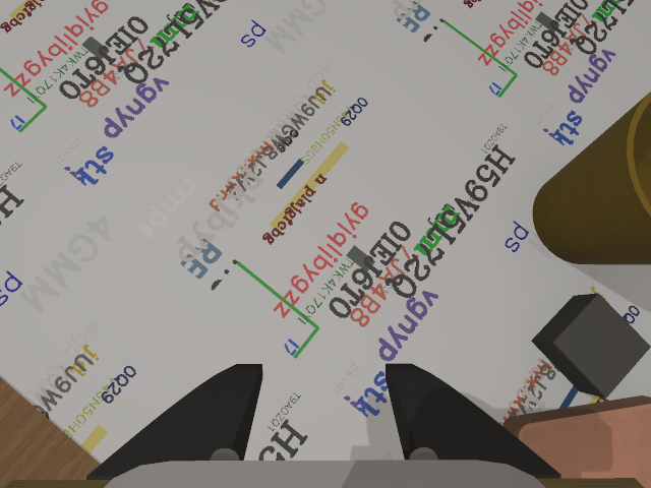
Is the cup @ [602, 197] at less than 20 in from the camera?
yep
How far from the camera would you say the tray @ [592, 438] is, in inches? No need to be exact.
10 in
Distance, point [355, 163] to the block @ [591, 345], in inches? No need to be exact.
7 in
